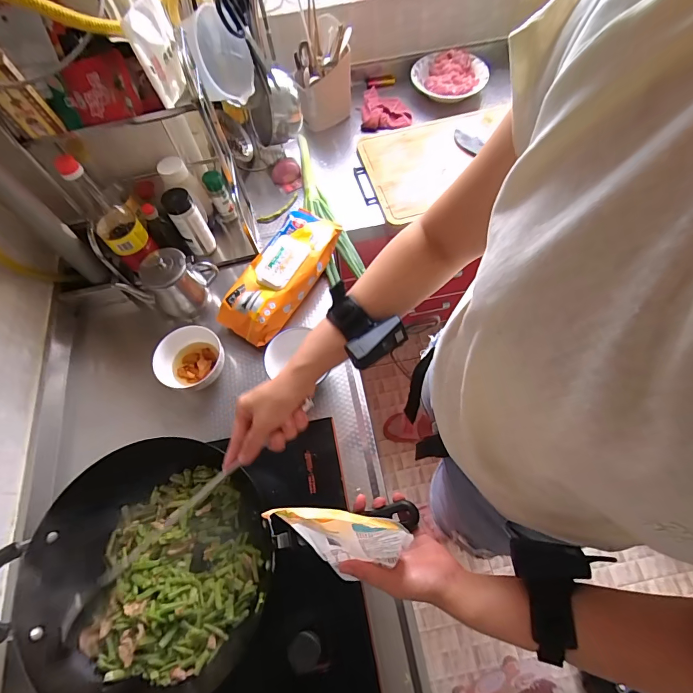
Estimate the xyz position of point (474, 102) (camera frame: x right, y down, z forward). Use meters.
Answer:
(0.346, -0.660, 1.049)

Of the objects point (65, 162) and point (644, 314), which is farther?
point (65, 162)

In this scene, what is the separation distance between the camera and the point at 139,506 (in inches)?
23.27

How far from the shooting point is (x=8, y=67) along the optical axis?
52.0 cm

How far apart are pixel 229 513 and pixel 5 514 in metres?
0.373

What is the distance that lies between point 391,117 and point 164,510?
1.070 metres

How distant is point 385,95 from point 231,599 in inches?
50.15

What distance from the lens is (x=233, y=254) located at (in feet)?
3.111

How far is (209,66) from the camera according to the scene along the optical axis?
876 millimetres

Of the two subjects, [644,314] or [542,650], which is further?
[542,650]

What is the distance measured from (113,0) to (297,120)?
424 millimetres

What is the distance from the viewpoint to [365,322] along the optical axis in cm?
44.1

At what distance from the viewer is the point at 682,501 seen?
20.6cm

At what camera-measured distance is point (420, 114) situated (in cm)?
106.0

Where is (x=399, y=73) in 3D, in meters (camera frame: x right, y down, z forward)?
(0.158, -0.813, 1.157)

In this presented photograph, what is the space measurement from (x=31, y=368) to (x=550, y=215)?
896 millimetres

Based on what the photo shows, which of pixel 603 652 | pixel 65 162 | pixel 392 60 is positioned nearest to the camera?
pixel 603 652

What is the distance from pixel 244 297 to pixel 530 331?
1.958 ft

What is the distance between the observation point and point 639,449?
0.702 ft

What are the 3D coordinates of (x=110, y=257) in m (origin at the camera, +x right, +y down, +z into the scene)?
(-0.509, -0.192, 0.837)

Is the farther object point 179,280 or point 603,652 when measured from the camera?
point 179,280

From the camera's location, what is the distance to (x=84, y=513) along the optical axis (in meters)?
0.552

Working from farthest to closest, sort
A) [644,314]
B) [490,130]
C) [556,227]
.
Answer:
1. [490,130]
2. [556,227]
3. [644,314]
